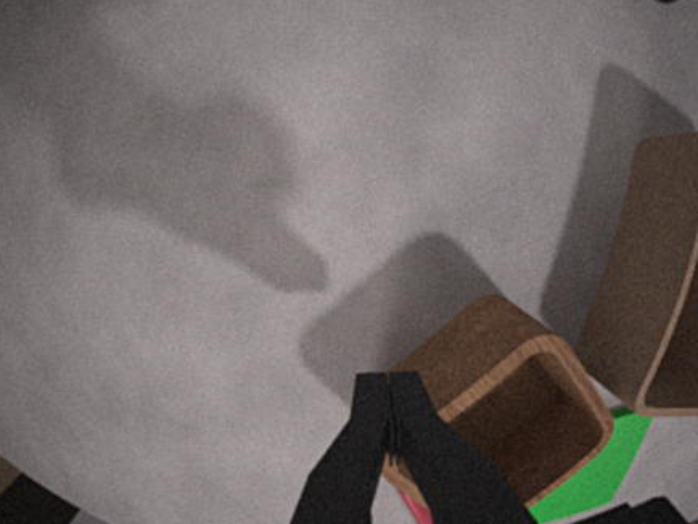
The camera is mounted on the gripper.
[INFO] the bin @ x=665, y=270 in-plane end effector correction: right: 5.5 inches and up: 1.4 inches
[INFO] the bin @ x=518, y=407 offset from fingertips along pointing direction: 2.0 inches
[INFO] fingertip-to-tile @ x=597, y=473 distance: 8.8 inches
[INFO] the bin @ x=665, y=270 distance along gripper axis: 0.5 inches
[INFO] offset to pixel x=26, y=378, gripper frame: left: 10.4 inches, down: 2.5 inches and forward: 1.8 inches
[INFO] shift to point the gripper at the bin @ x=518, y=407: right: 3.4 inches and down: 2.2 inches
